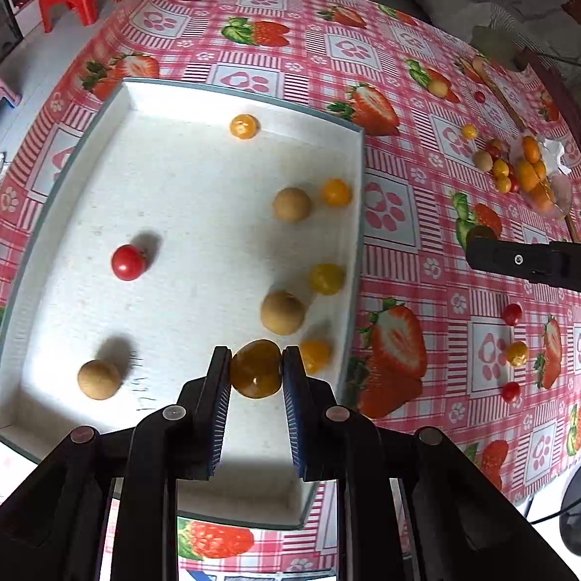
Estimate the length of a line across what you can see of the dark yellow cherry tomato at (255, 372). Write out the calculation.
Actual size ~ 2.3 cm
Edge pixels: (255, 340), (255, 399)
Size in pixels = 399 - 340 = 59 px
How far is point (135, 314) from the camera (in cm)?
18.4
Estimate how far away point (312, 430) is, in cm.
7.0
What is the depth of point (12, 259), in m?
0.169
